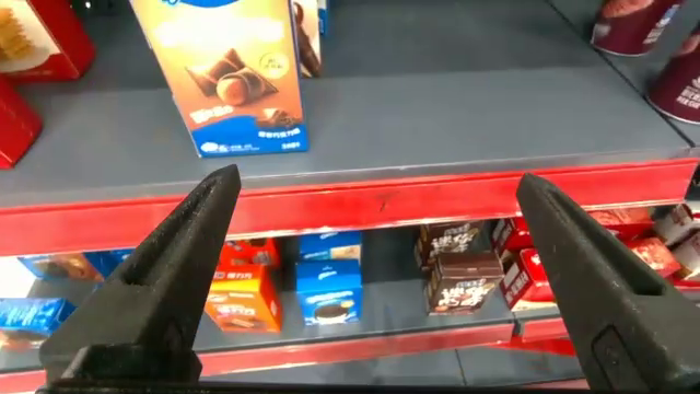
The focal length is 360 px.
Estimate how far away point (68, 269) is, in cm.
63.5
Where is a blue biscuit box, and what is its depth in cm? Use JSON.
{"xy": [329, 279], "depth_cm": 55.4}
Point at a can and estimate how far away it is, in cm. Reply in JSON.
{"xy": [632, 21], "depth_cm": 35.9}
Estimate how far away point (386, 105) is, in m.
0.333
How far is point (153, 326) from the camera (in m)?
0.069
